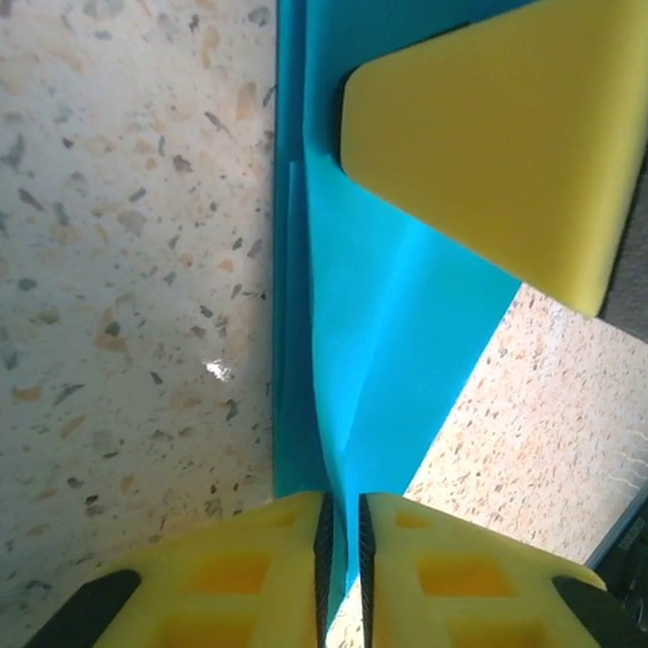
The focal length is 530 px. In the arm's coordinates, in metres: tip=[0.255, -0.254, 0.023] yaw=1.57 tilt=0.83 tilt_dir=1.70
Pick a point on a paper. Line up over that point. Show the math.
Paper: pixel (373, 338)
Spot straight below the gripper: (300, 486)
Offset right in the picture ≈ 0.021 m
Offset up in the picture ≈ 0.024 m
Picture right, in the arm's axes = (cos(yaw), sin(yaw)) = (cos(1.57), sin(1.57)) = (0.001, 1.000)
Picture up, in the arm's axes = (-sin(yaw), cos(yaw)) = (-1.000, 0.001)
Move = offset right · picture right + offset up · picture up = 0.021 · (0.001, 1.000) + 0.024 · (-1.000, 0.001) = (-0.024, 0.021) m
Target = tip + move = (0.255, -0.254) + (-0.024, 0.021) = (0.231, -0.233) m
Distance to move = √((-0.024)² + 0.021²) = 0.032 m
Lined up already (within 0.02 m)? 0.032 ≥ 0.02, so no
